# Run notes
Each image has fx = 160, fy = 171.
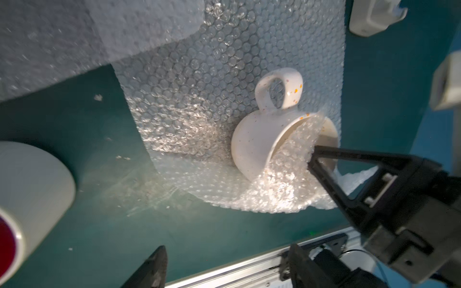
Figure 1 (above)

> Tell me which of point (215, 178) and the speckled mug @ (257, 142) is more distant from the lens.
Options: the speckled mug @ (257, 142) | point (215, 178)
point (215, 178)
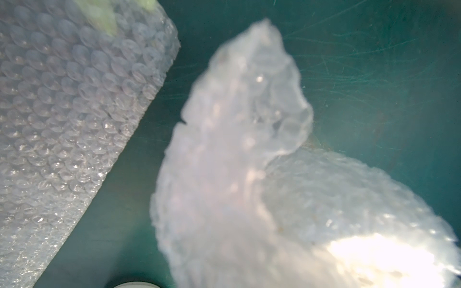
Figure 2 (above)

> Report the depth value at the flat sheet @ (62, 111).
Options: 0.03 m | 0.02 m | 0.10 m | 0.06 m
0.10 m
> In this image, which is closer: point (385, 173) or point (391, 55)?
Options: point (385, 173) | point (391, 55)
point (391, 55)
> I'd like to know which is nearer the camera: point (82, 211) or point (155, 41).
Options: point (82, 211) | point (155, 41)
point (155, 41)
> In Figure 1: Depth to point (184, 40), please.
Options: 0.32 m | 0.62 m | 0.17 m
0.17 m
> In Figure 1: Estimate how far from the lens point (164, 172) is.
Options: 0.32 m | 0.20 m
0.20 m
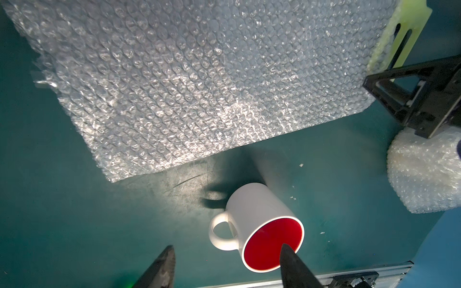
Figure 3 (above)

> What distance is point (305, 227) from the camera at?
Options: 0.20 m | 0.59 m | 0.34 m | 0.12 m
0.34 m
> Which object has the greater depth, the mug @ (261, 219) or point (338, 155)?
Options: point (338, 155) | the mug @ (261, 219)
point (338, 155)
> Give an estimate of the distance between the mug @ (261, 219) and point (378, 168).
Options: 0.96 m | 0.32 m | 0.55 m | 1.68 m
0.32 m
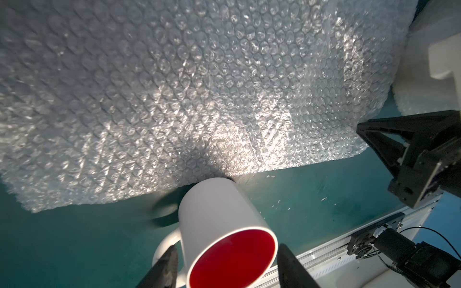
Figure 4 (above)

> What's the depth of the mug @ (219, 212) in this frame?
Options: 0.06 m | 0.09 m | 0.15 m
0.15 m
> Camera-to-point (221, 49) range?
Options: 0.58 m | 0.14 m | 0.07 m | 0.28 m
0.14 m
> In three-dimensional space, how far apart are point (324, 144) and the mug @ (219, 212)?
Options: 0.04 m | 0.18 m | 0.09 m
0.18 m
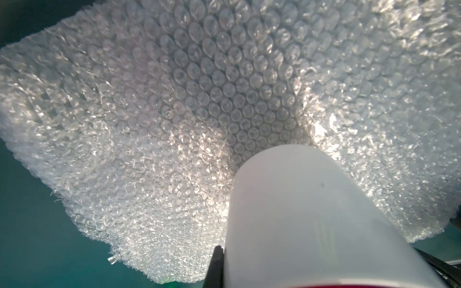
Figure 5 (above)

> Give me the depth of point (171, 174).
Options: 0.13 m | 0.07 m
0.13 m
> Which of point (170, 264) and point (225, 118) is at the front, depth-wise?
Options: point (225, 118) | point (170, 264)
point (225, 118)
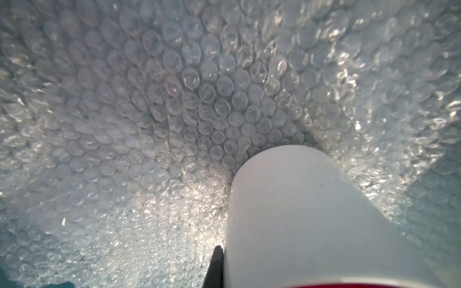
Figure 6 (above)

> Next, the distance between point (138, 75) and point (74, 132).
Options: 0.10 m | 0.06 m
0.06 m
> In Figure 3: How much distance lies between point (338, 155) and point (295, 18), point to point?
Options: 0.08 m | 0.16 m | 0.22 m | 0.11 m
0.22 m
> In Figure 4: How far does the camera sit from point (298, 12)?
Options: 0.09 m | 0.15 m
0.15 m
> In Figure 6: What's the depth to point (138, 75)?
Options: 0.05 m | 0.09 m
0.09 m
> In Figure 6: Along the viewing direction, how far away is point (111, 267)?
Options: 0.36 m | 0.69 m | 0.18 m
0.18 m
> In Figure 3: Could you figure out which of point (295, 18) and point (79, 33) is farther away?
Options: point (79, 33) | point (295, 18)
point (295, 18)
